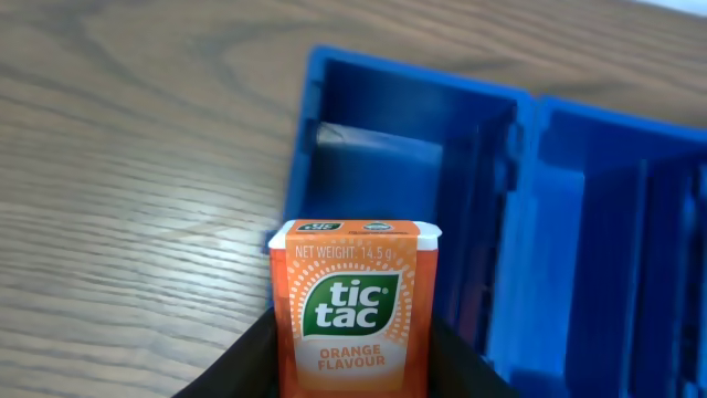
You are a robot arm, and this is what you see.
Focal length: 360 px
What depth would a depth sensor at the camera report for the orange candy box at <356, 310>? Its depth is about 3.1in.
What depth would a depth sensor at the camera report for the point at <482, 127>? Maybe 7.3in.
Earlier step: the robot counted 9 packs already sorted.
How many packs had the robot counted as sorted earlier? 9 packs
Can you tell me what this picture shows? A small branded pack is held in dark gripper fingers in front of blue plastic bins on a wooden surface.
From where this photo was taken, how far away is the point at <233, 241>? I'd estimate 8.6in.
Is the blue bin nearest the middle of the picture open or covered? It is open at the top.
